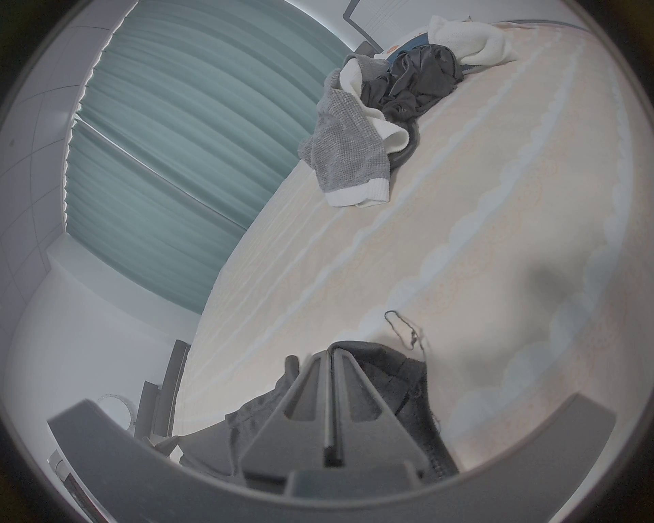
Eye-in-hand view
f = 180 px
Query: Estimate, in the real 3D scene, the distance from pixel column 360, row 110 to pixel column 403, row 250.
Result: 155 millimeters
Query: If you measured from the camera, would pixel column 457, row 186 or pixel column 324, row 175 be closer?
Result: pixel column 457, row 186
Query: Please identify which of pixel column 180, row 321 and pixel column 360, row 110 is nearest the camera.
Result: pixel column 360, row 110
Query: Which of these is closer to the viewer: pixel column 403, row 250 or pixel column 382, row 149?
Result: pixel column 403, row 250
